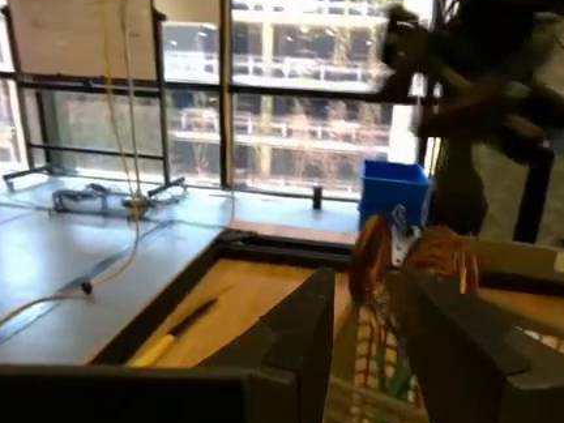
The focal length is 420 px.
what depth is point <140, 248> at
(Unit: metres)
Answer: About 2.589 metres
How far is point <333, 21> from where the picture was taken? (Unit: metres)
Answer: About 3.077 metres
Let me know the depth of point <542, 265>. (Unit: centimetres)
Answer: About 24.8 centimetres
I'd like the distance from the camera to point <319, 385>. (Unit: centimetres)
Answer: About 7.7 centimetres
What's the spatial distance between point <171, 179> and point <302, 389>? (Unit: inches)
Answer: About 143.4 inches
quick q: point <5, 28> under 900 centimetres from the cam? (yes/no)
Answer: Yes
